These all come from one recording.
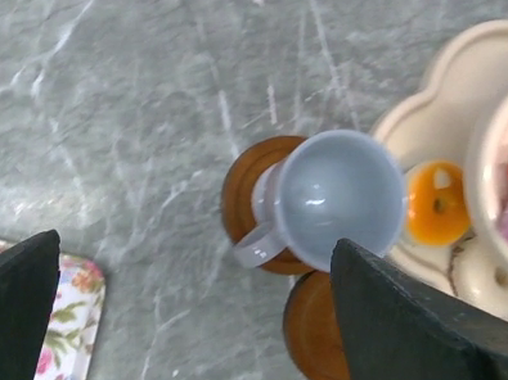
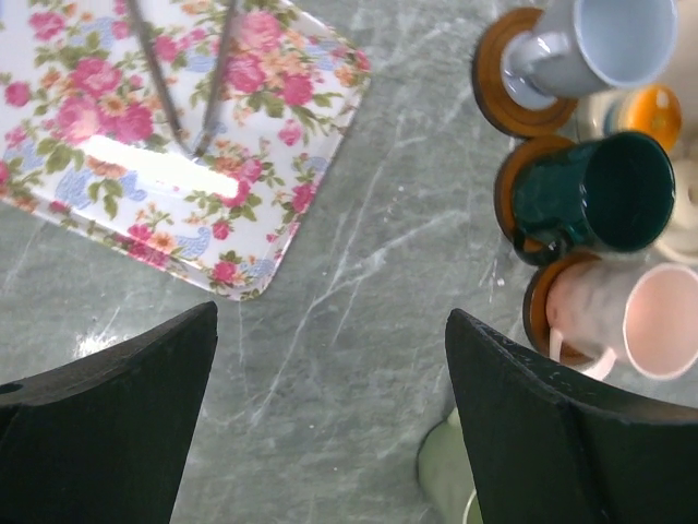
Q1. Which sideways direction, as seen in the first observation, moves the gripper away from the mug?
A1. left

